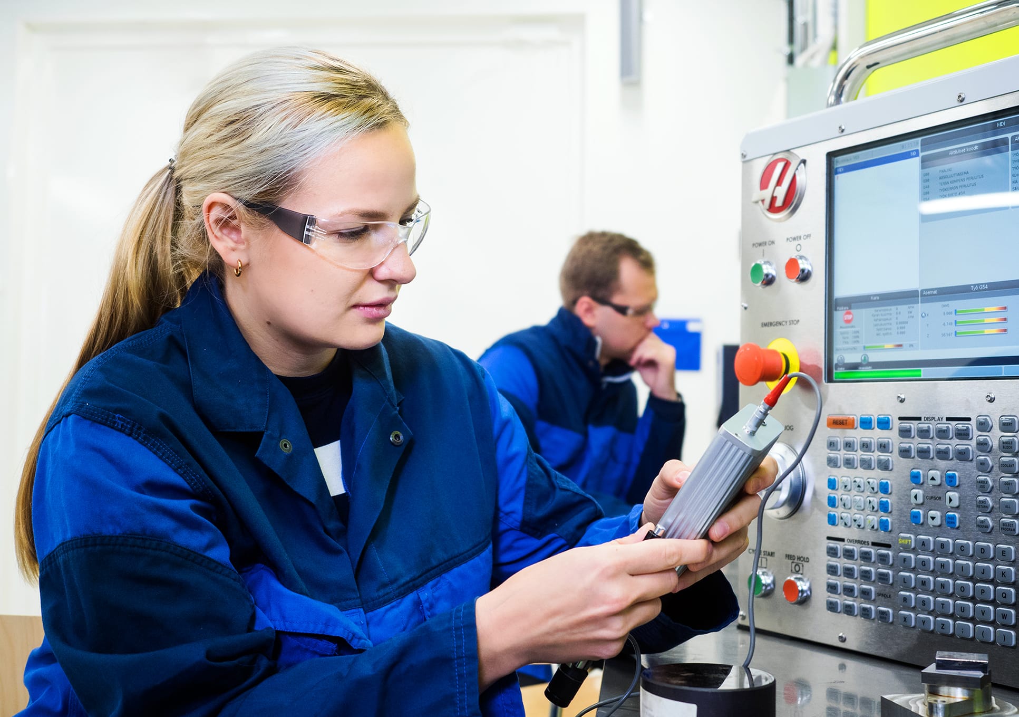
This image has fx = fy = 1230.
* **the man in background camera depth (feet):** 7.2
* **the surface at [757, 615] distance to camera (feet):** 3.4
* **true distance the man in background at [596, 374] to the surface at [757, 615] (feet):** 3.8
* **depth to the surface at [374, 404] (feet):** 3.6
